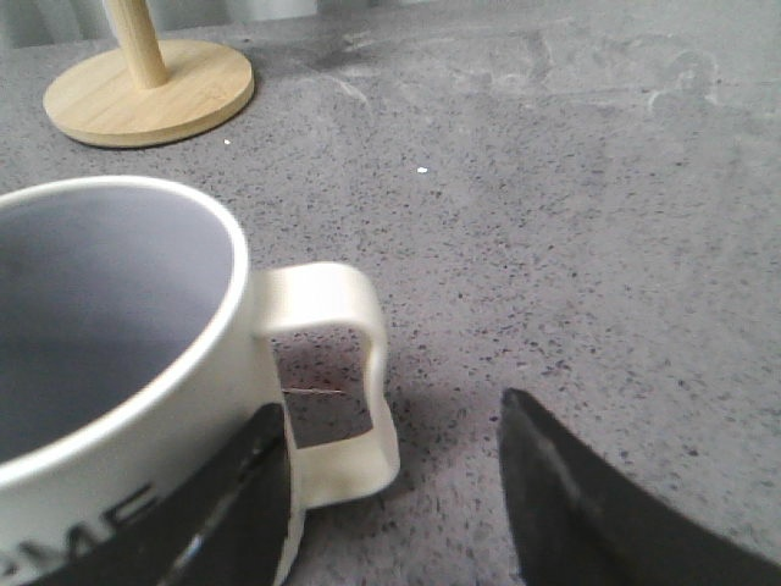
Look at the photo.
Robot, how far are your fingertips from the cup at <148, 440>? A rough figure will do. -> 49 mm
